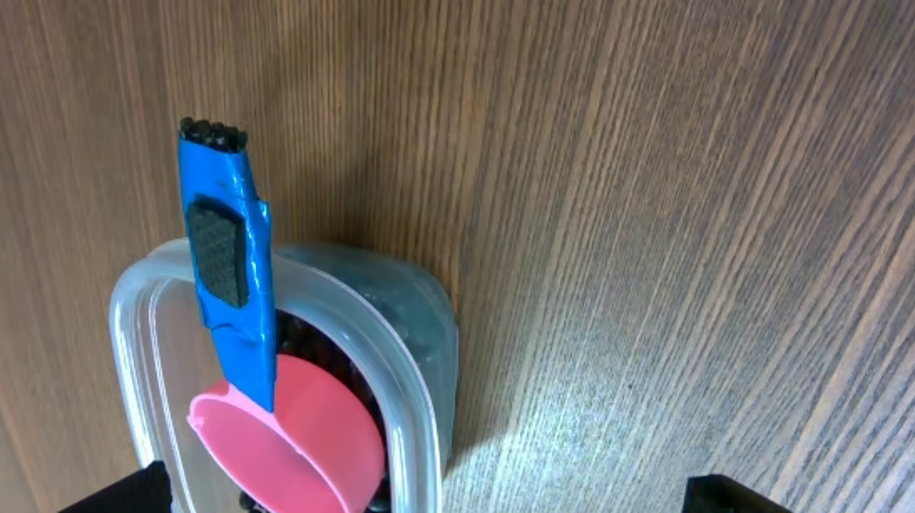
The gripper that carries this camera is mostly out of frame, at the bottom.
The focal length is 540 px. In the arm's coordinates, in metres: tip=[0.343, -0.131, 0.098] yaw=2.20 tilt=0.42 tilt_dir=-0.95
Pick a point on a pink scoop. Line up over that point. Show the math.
Pink scoop: at (318, 458)
Going straight down, the gripper lands at: (567, 282)
Gap right in the image ≈ -0.058 m
Gap up in the image ≈ -0.044 m
Image right, in the arm's axes = (cos(yaw), sin(yaw)) = (cos(2.20), sin(2.20)) = (-0.589, 0.808)
Image up, in the arm's axes = (-sin(yaw), cos(yaw)) = (-0.808, -0.589)
Move = gap right · image right + gap up · image up = -0.058 · (-0.589, 0.808) + (-0.044) · (-0.808, -0.589) = (0.070, -0.021) m
New position = tip + move = (0.343, -0.131) + (0.070, -0.021) = (0.413, -0.152) m
Distance to move = √(0.070² + (-0.021)²) = 0.073 m
Lined up already (within 0.02 m)? 0.073 ≥ 0.02, so no
